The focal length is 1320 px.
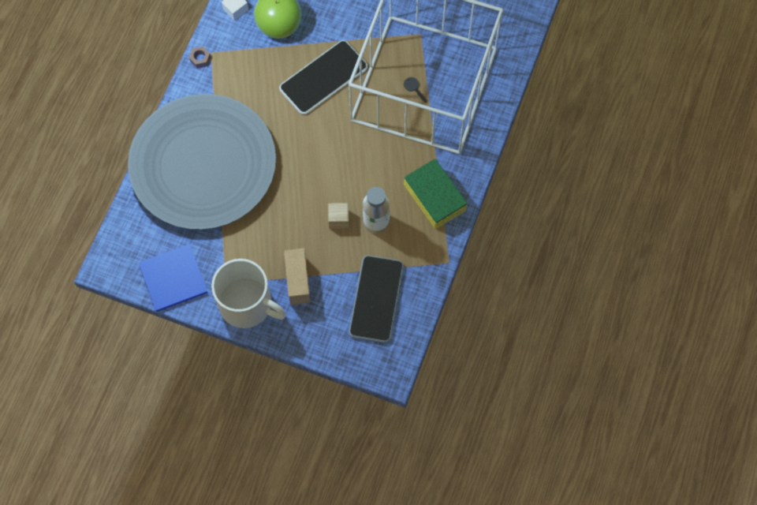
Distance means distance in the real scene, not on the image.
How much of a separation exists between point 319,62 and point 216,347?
77.1cm

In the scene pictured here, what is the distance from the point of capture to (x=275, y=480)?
2718 millimetres

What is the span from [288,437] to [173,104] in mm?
813

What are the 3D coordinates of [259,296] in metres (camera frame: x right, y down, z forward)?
(-0.196, 0.072, 2.170)

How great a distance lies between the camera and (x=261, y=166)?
2.239 meters

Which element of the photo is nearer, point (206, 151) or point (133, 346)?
point (206, 151)

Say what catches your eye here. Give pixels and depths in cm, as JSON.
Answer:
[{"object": "bottle", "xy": [376, 211], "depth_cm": 212.7}, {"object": "phone", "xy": [322, 77], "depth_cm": 230.3}]

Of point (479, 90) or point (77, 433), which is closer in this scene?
point (479, 90)

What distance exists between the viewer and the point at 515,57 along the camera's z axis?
2326 mm

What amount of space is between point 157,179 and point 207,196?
0.092 m

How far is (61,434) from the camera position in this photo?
2.751m

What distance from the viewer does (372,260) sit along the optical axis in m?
2.187

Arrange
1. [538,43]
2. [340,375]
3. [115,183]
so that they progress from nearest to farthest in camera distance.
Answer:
1. [340,375]
2. [538,43]
3. [115,183]

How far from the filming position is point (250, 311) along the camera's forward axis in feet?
6.833

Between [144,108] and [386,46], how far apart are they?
0.869 metres

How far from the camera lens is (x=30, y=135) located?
298.6 centimetres

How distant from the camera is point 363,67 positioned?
7.578 ft

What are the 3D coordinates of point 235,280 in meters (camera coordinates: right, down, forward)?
(-0.236, 0.046, 2.179)
